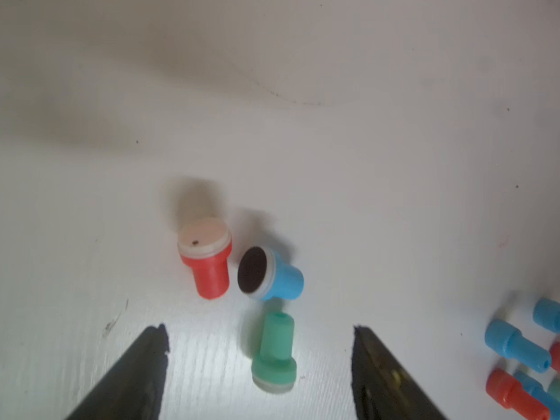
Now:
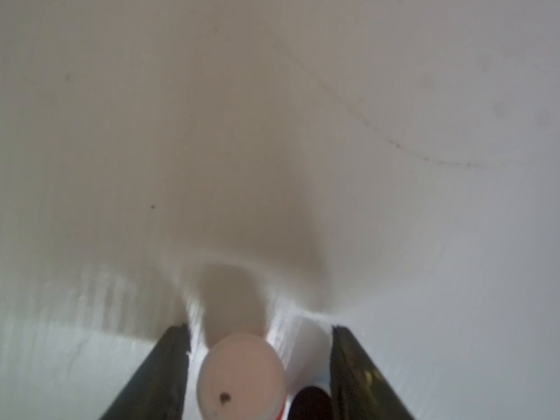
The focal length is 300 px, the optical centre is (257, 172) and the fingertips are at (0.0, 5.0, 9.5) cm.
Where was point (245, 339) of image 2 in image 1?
[204, 217]
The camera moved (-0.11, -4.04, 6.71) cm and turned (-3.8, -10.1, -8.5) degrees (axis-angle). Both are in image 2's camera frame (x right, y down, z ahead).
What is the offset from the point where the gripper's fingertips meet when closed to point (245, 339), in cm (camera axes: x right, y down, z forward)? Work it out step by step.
Match in image 1: (204, 217)
Lens distortion: small
With the camera's turn undone = (204, 217) rotated by (3.8, 10.1, 8.5) degrees = (253, 192)
Parallax in y = 192 - 339 = -147 px
Pixels from centre = 192 - 172 = 20 px
Depth = (focal length × move down - pixels from centre × move ahead) / parallax = (300 × (-4.04) - 20 × 6.71) / (-147) = (-1212 - 134.2) / (-147) = -1346.2 / (-147) = 9.2 cm
Right of the camera ≈ -0.4 cm
Down from the camera ≈ 4.7 cm
From the fingertips = (right, down, depth) - fingertips = (-0.4, 4.7, 9.2) - (0.0, 5.0, 9.5) = (-0.4, -0.3, -0.3) cm
Is that point where the fingertips would close? yes
